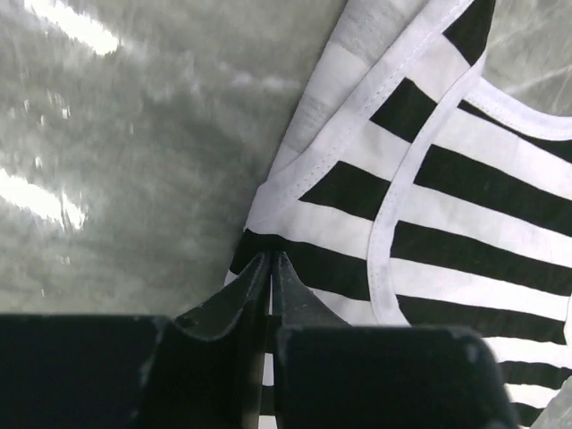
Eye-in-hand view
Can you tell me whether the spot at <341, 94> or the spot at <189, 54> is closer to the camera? the spot at <189, 54>
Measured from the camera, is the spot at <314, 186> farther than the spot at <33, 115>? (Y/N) Y
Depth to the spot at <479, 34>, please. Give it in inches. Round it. 6 inches
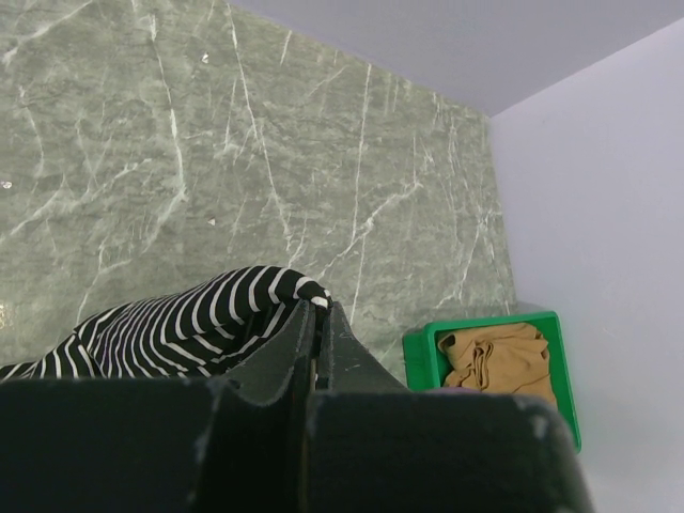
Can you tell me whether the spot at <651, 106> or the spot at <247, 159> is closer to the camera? the spot at <247, 159>
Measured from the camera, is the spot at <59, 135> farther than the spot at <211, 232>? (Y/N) N
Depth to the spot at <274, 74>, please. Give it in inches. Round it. 22 inches
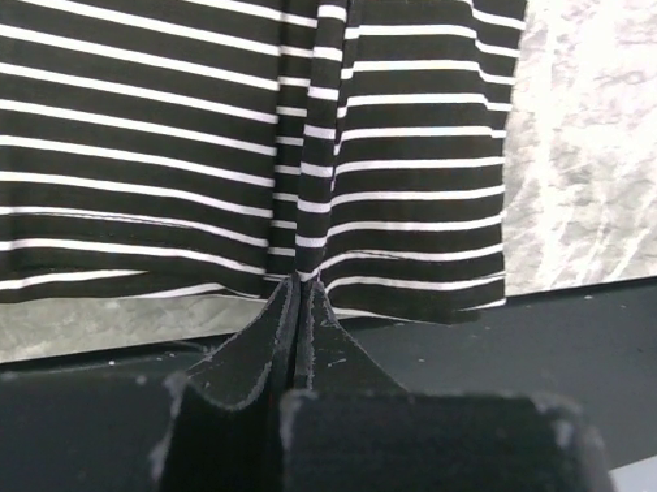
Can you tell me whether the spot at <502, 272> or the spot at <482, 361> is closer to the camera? the spot at <502, 272>
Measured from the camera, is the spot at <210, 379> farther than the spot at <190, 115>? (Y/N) N
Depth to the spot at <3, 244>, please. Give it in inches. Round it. 6 inches
